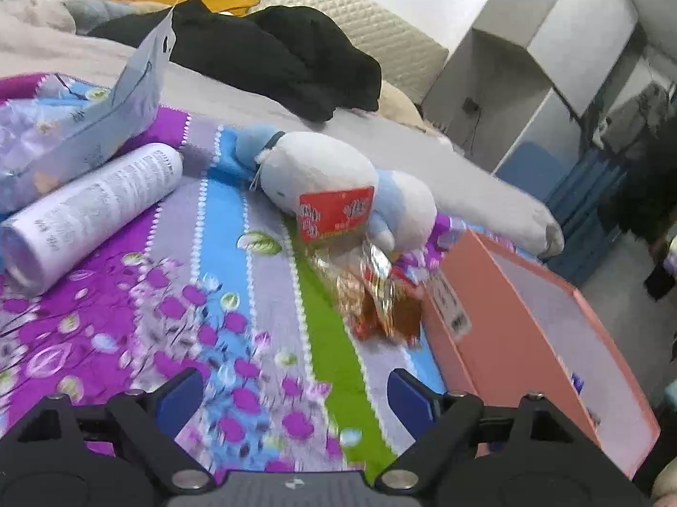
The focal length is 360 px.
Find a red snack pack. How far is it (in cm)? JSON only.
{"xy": [336, 212], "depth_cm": 35.0}
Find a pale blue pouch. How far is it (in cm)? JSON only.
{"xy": [116, 116], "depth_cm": 21.7}
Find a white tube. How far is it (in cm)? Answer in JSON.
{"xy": [92, 209], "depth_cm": 22.5}
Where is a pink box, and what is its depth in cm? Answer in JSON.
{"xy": [529, 325], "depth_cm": 25.8}
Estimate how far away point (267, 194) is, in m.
0.39
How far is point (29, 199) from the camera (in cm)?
20.0
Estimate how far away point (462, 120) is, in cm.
191.5
